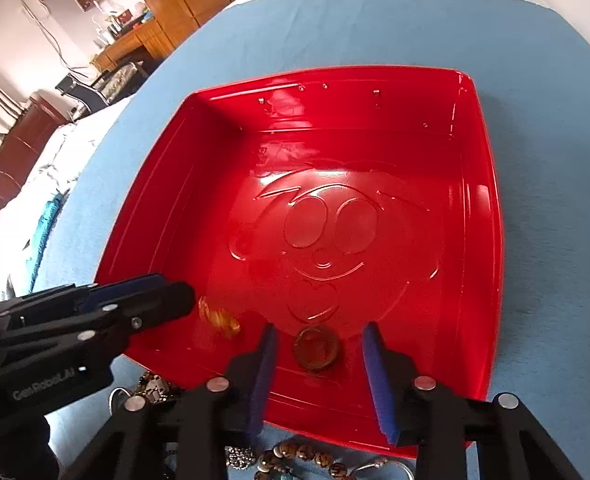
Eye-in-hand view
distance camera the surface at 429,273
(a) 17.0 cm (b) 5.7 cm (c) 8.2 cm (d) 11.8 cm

(a)

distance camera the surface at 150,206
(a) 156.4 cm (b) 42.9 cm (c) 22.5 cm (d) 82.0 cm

(c)

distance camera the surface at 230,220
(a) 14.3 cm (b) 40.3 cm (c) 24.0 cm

(c)

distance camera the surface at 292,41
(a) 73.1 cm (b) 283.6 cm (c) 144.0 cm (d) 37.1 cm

(d)

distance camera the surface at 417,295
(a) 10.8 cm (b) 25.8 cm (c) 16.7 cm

(c)

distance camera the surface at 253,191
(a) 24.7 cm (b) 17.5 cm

(a)

